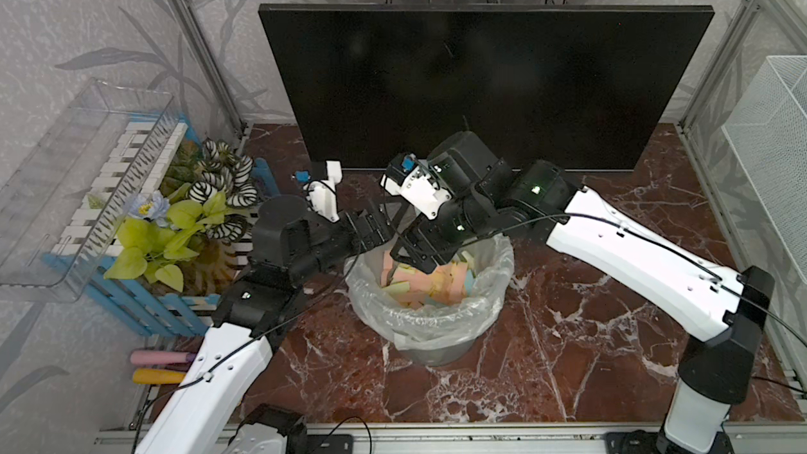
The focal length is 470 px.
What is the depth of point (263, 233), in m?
0.53
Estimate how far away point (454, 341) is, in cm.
69.5
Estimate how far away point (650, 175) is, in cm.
113.3
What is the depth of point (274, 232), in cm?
53.6
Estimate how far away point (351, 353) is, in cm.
86.5
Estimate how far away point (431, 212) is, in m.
0.62
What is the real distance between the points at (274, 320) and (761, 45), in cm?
108.1
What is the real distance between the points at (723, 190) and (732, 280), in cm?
79.8
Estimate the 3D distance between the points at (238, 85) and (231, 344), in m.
0.82
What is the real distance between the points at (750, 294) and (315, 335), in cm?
71.7
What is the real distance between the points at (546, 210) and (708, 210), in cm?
76.9
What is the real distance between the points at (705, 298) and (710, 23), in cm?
39.2
